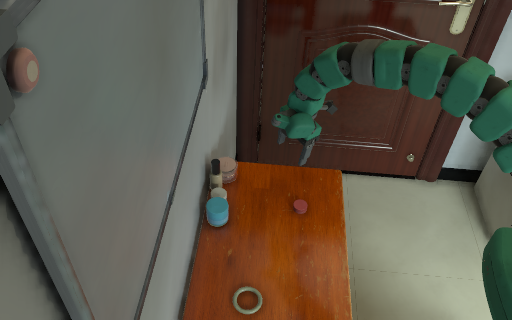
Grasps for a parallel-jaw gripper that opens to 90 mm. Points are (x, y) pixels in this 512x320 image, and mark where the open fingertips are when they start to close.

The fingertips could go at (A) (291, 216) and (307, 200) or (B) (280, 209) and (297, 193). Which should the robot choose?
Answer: A

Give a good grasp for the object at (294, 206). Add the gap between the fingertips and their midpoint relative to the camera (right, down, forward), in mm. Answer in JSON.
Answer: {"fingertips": [[288, 206], [310, 210]], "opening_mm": 62, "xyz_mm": [124, 138, 1341]}

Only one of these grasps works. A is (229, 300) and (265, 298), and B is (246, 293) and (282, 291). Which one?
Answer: A

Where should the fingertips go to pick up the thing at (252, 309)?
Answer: [[228, 299], [265, 301]]

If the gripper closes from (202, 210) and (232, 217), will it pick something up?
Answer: Yes

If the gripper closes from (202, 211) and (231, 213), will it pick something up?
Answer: Yes

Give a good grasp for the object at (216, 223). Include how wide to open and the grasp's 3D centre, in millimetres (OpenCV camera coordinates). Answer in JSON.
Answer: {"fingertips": [[203, 205], [234, 210]], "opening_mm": 86, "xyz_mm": [-103, 133, 1300]}

